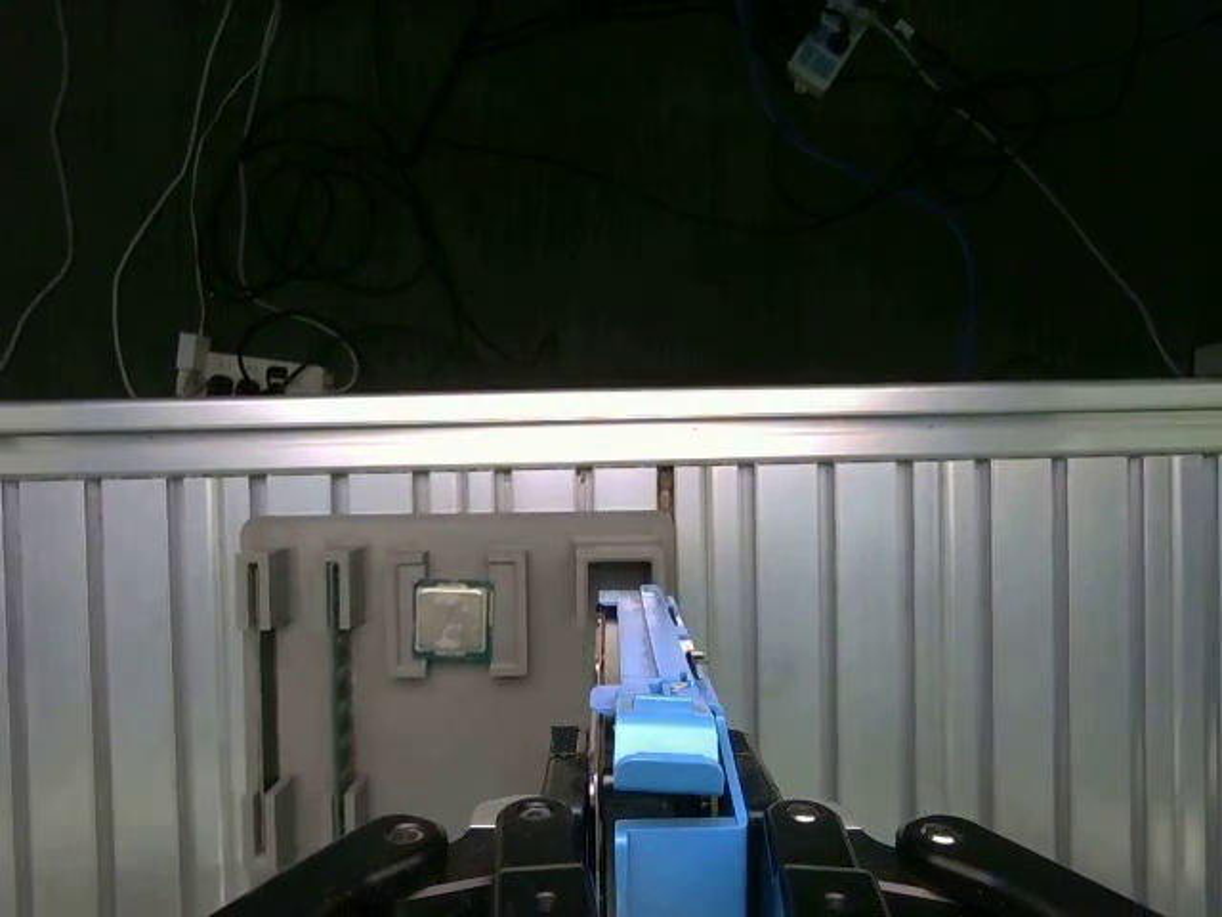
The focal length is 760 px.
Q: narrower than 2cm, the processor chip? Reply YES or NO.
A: NO
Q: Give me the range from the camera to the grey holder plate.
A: 35.9cm
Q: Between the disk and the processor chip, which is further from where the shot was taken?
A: the processor chip
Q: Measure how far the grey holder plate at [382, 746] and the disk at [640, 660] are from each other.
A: 23.4cm
